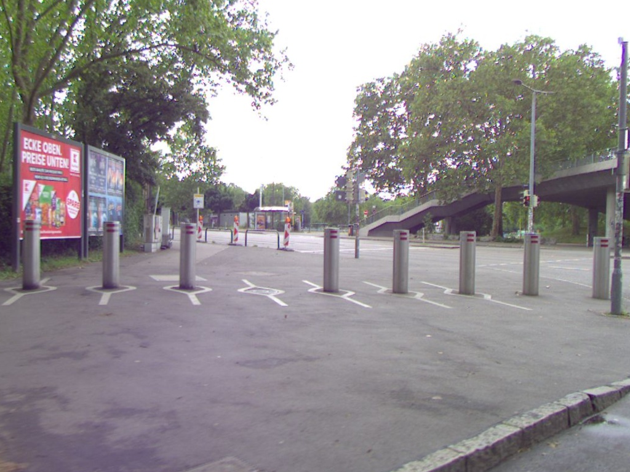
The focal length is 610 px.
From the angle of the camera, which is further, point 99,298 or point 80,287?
point 80,287

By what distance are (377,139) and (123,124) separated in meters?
40.1

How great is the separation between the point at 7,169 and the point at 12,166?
2.21 metres

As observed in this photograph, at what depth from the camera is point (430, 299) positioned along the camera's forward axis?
11.9m

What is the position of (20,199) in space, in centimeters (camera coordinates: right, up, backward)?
(-710, 85, -1395)

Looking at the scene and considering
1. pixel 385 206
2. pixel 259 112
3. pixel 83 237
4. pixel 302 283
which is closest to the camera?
pixel 302 283

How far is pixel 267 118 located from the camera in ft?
75.4

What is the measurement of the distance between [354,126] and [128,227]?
46.3 meters

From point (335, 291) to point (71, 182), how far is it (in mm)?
8957

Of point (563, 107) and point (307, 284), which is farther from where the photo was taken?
point (563, 107)

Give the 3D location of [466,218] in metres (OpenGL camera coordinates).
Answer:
(14.19, 1.58, -60.81)

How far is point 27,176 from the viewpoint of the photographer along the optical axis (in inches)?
564

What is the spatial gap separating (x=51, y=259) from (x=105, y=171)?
479 centimetres

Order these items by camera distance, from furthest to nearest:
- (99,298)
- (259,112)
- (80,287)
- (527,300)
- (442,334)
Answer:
1. (259,112)
2. (527,300)
3. (80,287)
4. (99,298)
5. (442,334)

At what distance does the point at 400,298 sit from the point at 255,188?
2572 inches

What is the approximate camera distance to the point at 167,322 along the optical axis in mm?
8019

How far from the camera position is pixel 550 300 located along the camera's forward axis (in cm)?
1260

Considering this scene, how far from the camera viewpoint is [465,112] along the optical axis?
158ft

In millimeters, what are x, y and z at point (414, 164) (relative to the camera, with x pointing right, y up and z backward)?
(7736, 5463, -49857)

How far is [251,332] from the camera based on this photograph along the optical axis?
7.57 metres

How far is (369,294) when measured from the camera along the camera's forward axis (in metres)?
12.2

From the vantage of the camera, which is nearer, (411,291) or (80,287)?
(80,287)

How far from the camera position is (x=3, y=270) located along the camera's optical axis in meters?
13.6
